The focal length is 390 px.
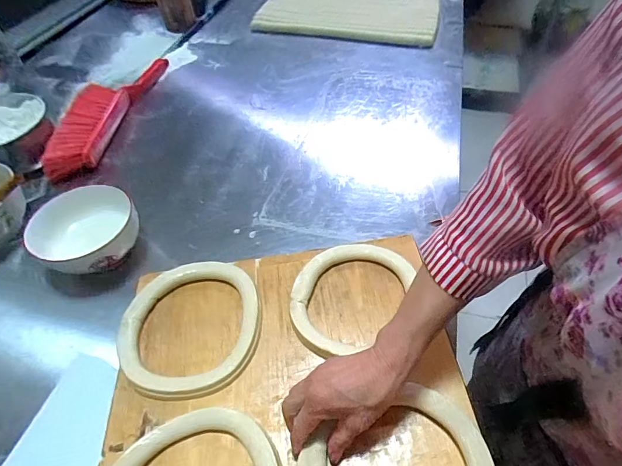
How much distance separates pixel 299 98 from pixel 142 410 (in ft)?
2.17

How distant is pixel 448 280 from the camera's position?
1.147 feet

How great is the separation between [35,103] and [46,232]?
34.8 cm

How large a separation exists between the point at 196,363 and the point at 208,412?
6.9 cm

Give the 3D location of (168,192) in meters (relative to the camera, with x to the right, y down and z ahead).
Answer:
(-0.242, -0.070, 0.700)

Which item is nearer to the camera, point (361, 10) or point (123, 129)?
point (123, 129)

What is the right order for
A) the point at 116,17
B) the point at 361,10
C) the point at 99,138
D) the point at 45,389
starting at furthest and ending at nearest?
1. the point at 116,17
2. the point at 361,10
3. the point at 99,138
4. the point at 45,389

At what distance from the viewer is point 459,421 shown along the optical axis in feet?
1.33

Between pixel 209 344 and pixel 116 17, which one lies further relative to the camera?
pixel 116 17

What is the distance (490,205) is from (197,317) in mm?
392

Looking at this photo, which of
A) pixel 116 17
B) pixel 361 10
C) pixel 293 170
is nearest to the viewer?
pixel 293 170

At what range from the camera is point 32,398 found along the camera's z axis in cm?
50.2

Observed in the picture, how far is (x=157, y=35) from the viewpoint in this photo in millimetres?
1091

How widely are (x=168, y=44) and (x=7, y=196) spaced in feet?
2.14

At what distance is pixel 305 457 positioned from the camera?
15.41 inches

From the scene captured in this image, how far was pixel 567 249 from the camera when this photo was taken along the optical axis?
24.1cm

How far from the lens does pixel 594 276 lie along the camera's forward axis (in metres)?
0.21

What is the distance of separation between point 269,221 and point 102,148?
0.38 meters

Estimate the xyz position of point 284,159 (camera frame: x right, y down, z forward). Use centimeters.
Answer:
(-4.7, -13.9, 74.7)

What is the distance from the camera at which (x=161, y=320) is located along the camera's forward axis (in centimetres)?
53.3

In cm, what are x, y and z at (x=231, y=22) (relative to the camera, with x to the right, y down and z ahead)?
(-22.2, -59.5, 113.2)

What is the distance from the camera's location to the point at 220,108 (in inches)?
33.35
